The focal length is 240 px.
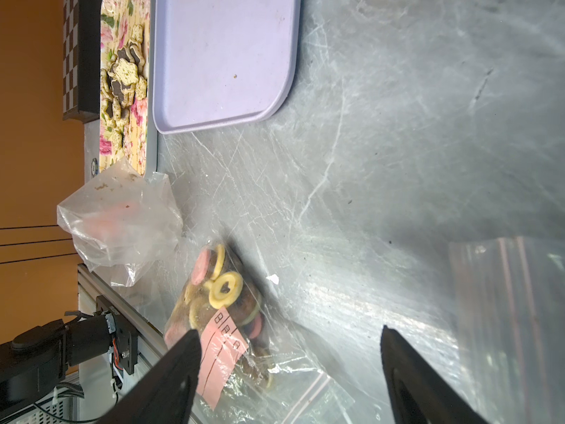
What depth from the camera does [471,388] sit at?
113mm

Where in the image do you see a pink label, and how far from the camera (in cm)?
(216, 352), 18.4 cm

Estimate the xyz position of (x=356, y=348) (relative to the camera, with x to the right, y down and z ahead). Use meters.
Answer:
(0.047, 0.081, 0.152)

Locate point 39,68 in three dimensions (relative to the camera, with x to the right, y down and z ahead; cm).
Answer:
(-57.6, -31.9, 57.7)

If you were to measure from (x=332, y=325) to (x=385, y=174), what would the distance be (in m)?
0.099

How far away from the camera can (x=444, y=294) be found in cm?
11.9

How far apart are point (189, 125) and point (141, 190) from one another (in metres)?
0.086

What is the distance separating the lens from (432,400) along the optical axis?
6.2 cm

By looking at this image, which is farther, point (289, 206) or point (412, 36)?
point (289, 206)

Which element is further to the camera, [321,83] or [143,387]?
[321,83]

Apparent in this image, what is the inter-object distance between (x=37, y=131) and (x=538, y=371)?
88.1 cm

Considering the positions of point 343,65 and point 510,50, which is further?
point 343,65

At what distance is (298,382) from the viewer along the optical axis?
0.183 meters

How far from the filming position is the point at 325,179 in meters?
0.162

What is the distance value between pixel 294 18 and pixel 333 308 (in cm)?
19.1

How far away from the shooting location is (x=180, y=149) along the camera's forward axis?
29.0cm

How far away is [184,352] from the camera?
8.4 cm

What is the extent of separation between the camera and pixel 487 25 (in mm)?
104
